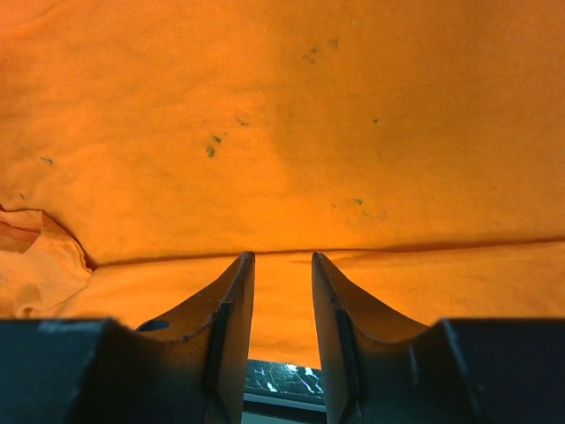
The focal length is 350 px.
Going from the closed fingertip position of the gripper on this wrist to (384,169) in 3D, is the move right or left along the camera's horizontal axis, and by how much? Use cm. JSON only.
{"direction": "right", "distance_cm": 5.3}

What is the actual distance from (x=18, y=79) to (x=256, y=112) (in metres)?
0.175

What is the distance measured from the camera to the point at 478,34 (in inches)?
5.49

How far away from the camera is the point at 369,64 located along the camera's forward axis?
158mm

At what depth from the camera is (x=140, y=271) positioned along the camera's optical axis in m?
0.291

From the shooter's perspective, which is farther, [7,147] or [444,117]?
[7,147]

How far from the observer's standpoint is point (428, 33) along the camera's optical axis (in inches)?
5.70

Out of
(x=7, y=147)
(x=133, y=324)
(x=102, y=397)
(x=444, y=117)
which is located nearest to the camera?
(x=102, y=397)

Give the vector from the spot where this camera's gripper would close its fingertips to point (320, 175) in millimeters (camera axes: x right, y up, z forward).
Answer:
(21, 42, 45)

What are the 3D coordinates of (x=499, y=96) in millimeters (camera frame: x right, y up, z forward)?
(92, 51, 148)

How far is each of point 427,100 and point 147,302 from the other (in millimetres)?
272

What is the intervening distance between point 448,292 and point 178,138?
0.188 meters

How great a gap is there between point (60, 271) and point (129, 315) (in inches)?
2.92

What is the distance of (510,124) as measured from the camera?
15.2cm

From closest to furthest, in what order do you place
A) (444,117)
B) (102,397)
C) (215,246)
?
(102,397) → (444,117) → (215,246)

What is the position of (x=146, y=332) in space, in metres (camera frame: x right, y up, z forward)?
(-0.027, -0.023, 0.067)

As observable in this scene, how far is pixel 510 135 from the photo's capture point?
0.154 m

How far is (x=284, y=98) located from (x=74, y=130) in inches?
6.21

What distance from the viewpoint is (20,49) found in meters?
0.219

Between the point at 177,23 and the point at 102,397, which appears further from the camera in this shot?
the point at 177,23

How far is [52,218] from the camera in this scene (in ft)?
0.961

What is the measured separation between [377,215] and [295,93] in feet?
0.264

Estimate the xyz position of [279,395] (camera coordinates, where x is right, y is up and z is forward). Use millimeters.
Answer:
(-6, -172, 330)

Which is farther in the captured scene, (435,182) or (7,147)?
(7,147)

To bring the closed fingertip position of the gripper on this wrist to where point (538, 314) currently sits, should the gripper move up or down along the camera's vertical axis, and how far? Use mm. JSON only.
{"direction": "down", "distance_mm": 35}

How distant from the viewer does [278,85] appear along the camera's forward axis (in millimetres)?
177

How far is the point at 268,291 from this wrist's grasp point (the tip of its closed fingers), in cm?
10.9
